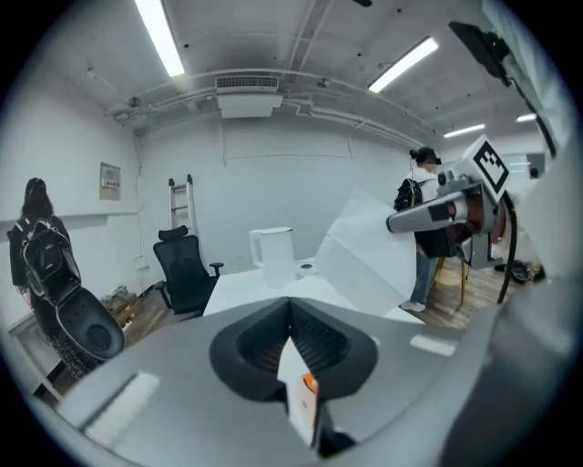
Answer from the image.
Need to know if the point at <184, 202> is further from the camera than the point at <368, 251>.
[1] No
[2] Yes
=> 2
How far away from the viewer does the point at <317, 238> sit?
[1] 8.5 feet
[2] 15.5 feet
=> 1
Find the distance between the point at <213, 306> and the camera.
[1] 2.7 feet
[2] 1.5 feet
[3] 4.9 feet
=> 2
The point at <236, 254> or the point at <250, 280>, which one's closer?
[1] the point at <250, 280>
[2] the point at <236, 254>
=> 1
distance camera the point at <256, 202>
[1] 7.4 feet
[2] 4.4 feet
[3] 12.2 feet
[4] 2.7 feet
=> 1
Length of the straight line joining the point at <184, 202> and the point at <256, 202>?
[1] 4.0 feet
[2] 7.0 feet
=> 1
